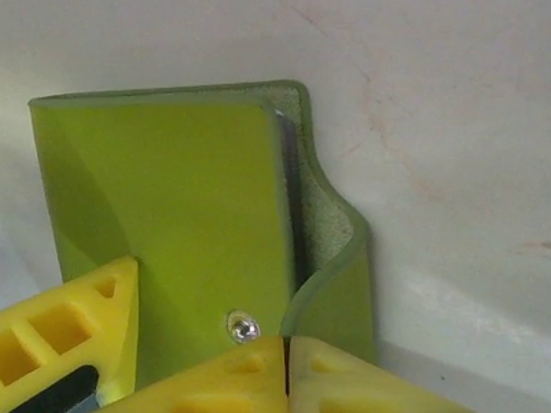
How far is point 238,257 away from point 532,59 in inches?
2.67

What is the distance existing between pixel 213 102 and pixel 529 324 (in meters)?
0.075

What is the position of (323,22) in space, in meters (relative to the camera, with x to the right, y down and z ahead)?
(0.010, -0.037, 0.107)

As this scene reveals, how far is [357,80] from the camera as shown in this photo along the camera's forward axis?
107mm

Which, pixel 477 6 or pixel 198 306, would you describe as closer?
pixel 477 6

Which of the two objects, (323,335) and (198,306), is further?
(198,306)

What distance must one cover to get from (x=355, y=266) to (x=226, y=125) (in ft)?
0.125

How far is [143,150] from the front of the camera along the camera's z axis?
11.9 centimetres

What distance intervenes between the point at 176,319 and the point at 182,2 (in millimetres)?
75

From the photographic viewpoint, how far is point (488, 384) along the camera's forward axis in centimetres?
11.2

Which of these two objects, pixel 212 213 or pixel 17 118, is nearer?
pixel 212 213

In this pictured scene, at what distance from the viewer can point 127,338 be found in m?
0.114

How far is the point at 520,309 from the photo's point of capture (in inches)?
4.10

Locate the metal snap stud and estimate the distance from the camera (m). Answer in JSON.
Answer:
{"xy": [242, 325], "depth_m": 0.122}

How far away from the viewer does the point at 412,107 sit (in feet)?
0.338

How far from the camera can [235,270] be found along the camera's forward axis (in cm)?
11.7

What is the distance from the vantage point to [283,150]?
0.116m

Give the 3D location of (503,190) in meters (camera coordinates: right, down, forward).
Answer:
(0.042, -0.003, 0.099)
